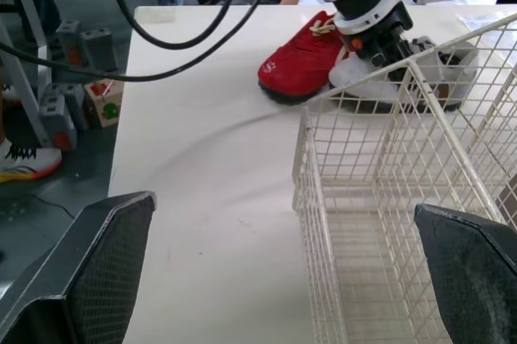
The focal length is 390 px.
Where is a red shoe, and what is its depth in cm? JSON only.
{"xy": [294, 73], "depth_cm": 42.9}
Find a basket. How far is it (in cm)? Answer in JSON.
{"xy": [385, 153], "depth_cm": 34.9}
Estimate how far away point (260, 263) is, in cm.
29.9
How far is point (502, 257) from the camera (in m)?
0.07
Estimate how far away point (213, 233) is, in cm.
31.9
